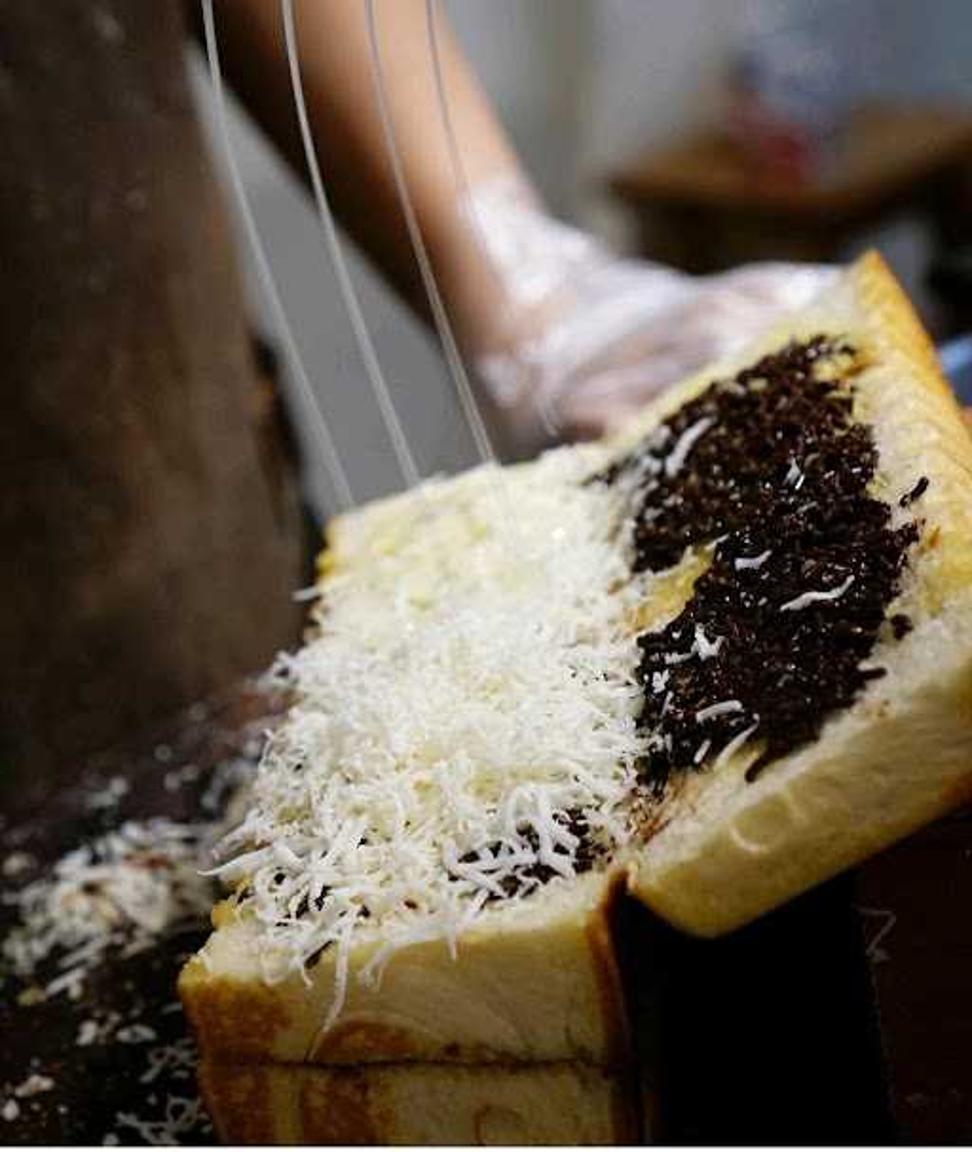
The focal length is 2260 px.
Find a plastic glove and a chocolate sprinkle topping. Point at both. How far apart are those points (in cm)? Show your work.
Plastic glove: at (602, 319), depth ≈ 74.3 cm
Chocolate sprinkle topping: at (762, 560), depth ≈ 47.1 cm
Offset in the image plane ≈ 8.3 cm
Depth offset = 74.3 - 47.1 = 27.2 cm
Total distance = √(offset in the image plane² + depth offset²) = √(8.3² + 27.2²) = 28.4 cm
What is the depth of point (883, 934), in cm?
43.5
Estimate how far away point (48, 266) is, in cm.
69.2
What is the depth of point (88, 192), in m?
0.696
